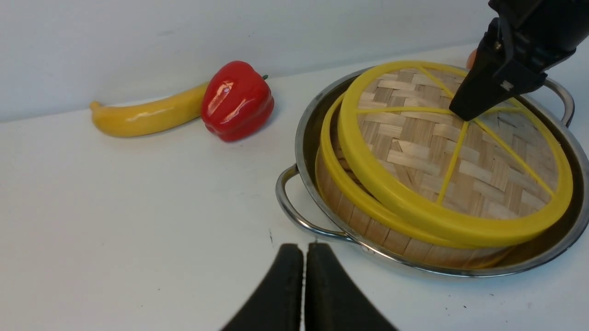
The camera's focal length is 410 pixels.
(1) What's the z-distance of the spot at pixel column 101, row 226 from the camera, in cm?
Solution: around 42.8 cm
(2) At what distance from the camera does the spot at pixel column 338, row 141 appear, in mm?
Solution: around 391 mm
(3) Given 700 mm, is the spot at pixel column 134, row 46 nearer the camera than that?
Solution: yes
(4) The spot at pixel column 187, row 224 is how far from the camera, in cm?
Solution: around 43.0 cm
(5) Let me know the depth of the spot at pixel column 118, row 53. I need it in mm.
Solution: around 512 mm
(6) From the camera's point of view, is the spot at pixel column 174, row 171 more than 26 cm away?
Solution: yes
